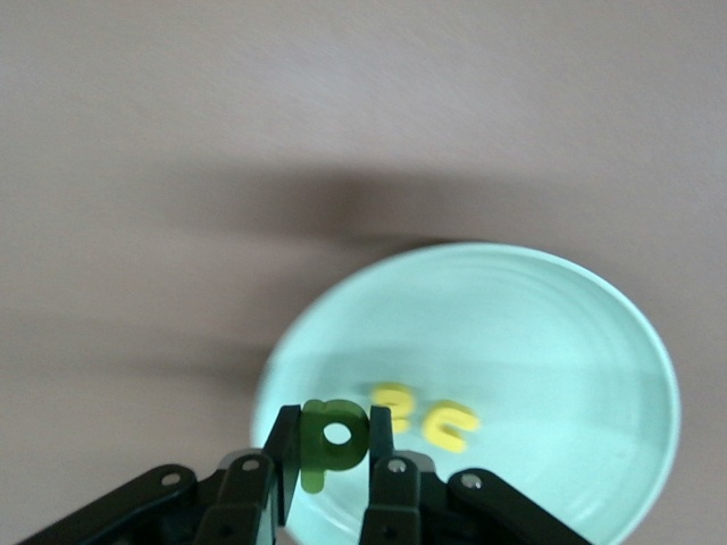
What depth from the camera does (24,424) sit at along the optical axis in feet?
0.78

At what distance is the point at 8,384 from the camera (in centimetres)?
23.0

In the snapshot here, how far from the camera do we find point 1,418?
0.774 ft

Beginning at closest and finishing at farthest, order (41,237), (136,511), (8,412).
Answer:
(136,511) < (41,237) < (8,412)

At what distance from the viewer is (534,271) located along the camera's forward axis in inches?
7.82

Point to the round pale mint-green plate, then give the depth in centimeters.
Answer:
[591,341], 21.3 centimeters

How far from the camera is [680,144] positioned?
0.635 feet

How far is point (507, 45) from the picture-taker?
7.24 inches

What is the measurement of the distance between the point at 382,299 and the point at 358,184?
0.05 metres

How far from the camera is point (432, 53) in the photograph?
0.18m

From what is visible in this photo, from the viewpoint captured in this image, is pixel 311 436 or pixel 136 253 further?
pixel 136 253

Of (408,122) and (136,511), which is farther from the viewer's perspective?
(408,122)

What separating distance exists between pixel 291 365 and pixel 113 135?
131mm

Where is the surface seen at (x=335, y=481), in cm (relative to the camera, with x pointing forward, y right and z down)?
(23.6, -1.7, 11.2)

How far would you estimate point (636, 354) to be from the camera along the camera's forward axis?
0.20 metres

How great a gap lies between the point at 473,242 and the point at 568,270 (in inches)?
1.71

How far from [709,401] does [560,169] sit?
0.489 ft

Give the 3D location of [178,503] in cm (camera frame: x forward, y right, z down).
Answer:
(10.3, -4.4, 5.4)
